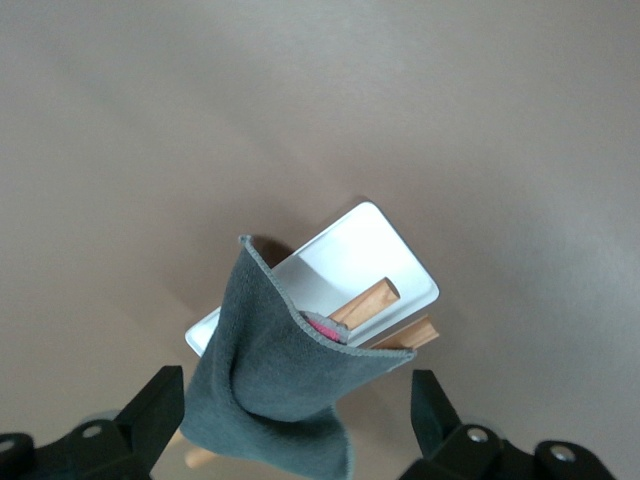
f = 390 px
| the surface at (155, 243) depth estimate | 38.0 cm. |
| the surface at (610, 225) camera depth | 30.5 cm. |
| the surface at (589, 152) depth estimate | 29.2 cm. |
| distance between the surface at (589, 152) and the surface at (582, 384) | 20.9 cm. |
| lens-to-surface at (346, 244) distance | 34.4 cm. |
